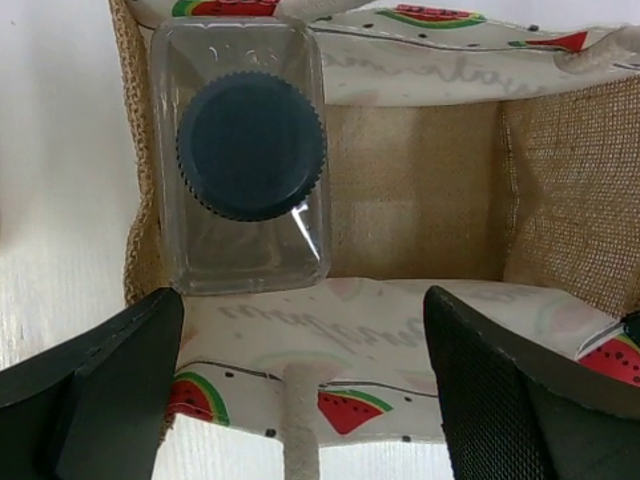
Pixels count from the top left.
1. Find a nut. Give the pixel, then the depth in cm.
I can't find the nut in this picture.
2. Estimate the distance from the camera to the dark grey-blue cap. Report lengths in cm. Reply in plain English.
Around 12.0 centimetres.
